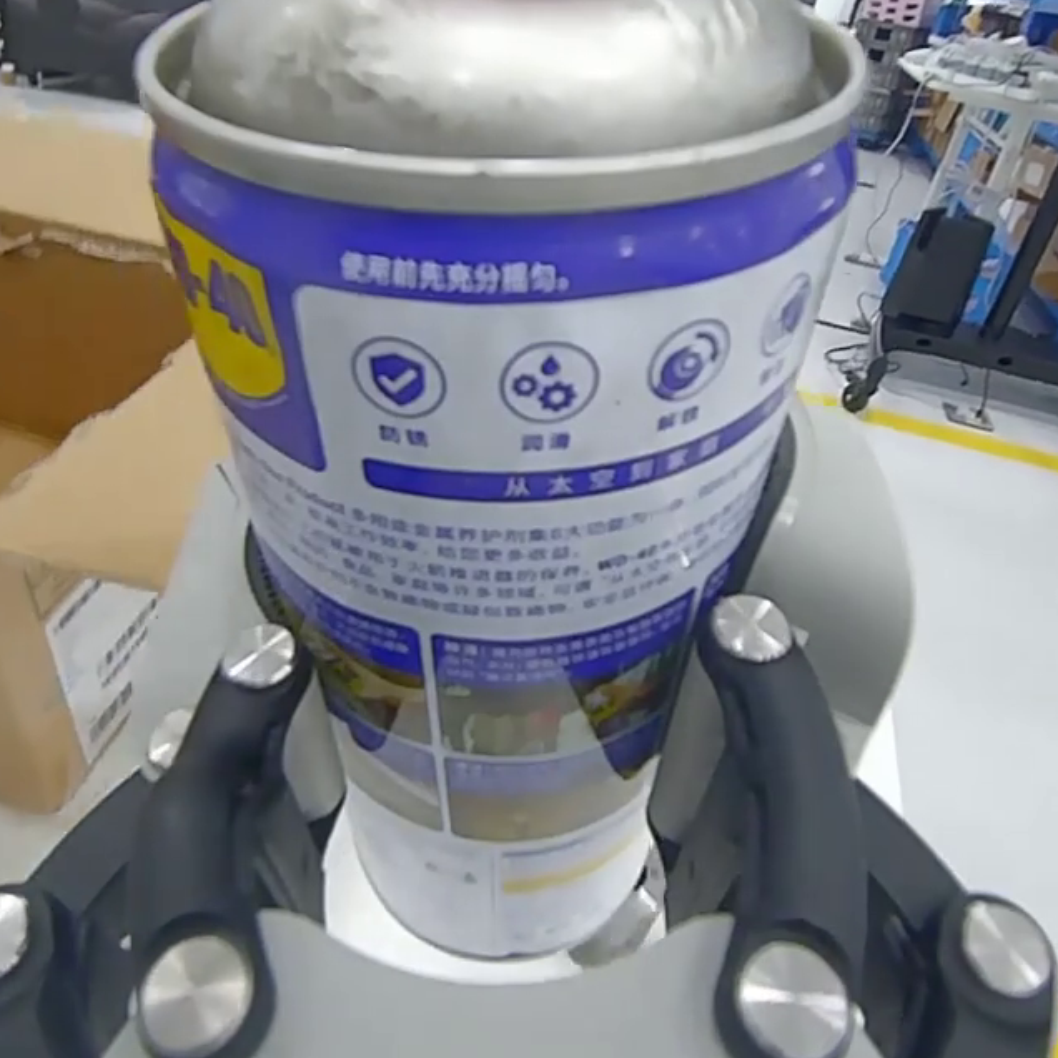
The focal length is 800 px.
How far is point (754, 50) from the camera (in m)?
0.060
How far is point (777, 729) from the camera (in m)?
0.077
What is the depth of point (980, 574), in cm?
156.4
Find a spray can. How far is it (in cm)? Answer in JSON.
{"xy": [501, 158], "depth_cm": 5.4}
